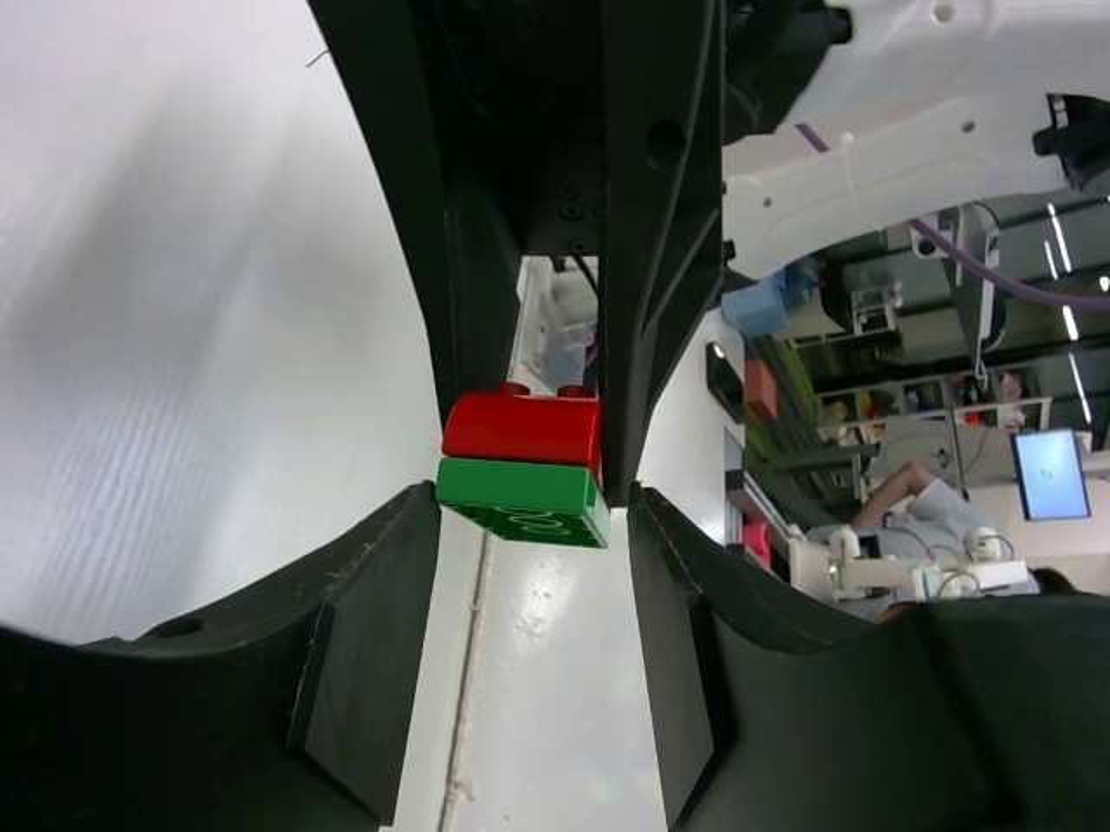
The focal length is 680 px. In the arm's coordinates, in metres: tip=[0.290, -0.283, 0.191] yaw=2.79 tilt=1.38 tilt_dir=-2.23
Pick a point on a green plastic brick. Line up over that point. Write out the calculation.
Green plastic brick: at (522, 501)
Going straight down, the gripper lands at: (530, 501)
Offset right in the image ≈ -0.010 m
Offset up in the image ≈ -0.003 m
Image right, in the arm's axes = (cos(yaw), sin(yaw)) = (cos(2.79), sin(2.79)) = (-0.939, 0.344)
Image up, in the arm's axes = (-sin(yaw), cos(yaw)) = (-0.344, -0.939)
Move = offset right * image right + offset up * image up = -0.010 * (-0.939, 0.344) + (-0.003) * (-0.344, -0.939) = (0.010, -0.001) m
Goal = tip + move = (0.290, -0.283) + (0.010, -0.001) = (0.300, -0.284) m
Length of the move = sqrt(0.010^2 + (-0.001)^2) = 0.010 m
Lined up to begin with (within 0.02 m)? 0.010 < 0.02, so yes
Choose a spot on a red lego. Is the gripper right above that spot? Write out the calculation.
Red lego: at (517, 425)
Going straight down, the gripper lands at: (530, 501)
Offset right in the image ≈ -0.009 m
Offset up in the image ≈ 0.014 m
Image right, in the arm's axes = (cos(yaw), sin(yaw)) = (cos(2.79), sin(2.79)) = (-0.939, 0.344)
Image up, in the arm's axes = (-sin(yaw), cos(yaw)) = (-0.344, -0.939)
Move = offset right * image right + offset up * image up = -0.009 * (-0.939, 0.344) + 0.014 * (-0.344, -0.939) = (0.004, -0.016) m
Goal = tip + move = (0.290, -0.283) + (0.004, -0.016) = (0.294, -0.299) m
Length of the move = sqrt(0.004^2 + (-0.016)^2) = 0.016 m
Lined up (within 0.02 m)? 0.016 < 0.02, so yes
